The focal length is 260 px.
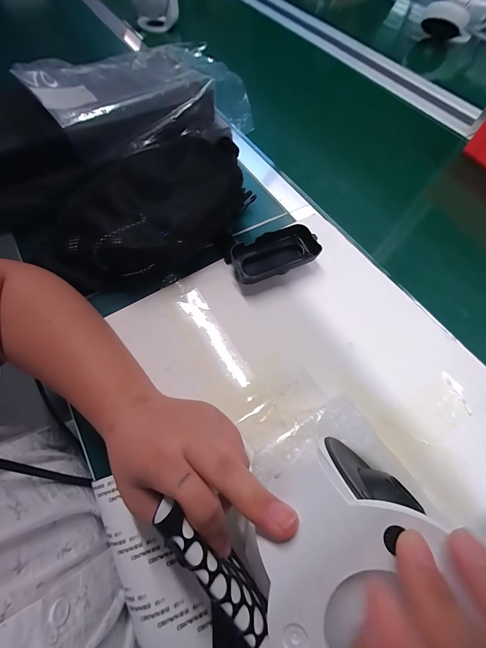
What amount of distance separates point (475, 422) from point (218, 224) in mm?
353

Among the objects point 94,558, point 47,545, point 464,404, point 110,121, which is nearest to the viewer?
point 47,545

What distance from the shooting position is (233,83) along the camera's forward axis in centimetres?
36.4

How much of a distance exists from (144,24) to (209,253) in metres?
0.738

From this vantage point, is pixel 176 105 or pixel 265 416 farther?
pixel 176 105

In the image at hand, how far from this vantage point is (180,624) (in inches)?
7.37

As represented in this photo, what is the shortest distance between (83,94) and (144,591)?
0.514 m

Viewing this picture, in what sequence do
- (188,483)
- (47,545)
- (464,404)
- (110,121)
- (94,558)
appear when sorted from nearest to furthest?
(188,483)
(47,545)
(94,558)
(464,404)
(110,121)

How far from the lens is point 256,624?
0.141m

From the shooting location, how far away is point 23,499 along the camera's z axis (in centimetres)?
17.9

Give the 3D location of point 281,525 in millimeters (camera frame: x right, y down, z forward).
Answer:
(17, 89, 115)

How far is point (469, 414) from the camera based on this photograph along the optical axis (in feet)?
0.883

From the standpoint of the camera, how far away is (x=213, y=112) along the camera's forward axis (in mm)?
360

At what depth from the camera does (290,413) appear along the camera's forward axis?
245 mm

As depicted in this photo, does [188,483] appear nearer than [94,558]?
Yes

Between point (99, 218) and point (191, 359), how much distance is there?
192 mm

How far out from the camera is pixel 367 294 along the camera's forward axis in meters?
0.327

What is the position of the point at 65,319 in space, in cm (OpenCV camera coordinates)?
(-15.3, -0.4, 22.4)

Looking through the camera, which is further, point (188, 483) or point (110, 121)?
point (110, 121)

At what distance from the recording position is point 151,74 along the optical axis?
0.355m

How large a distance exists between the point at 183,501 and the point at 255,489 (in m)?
0.040

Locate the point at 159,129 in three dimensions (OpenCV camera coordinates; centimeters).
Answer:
(-10.8, -25.2, 33.8)

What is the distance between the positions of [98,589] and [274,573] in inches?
6.44
